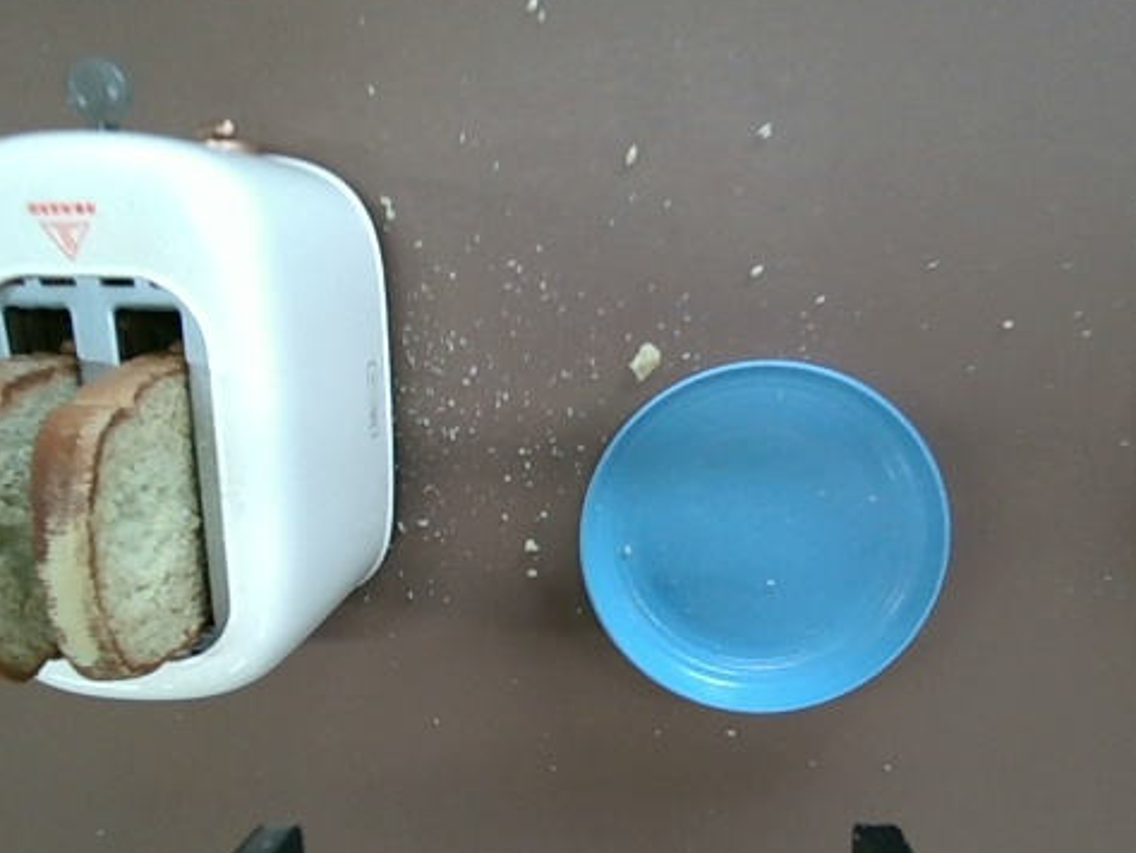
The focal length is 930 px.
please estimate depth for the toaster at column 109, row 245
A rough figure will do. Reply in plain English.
Roughly 33 centimeters.
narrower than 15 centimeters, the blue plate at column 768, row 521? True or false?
False.
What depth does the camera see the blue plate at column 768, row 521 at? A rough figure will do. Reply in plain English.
About 52 centimeters.
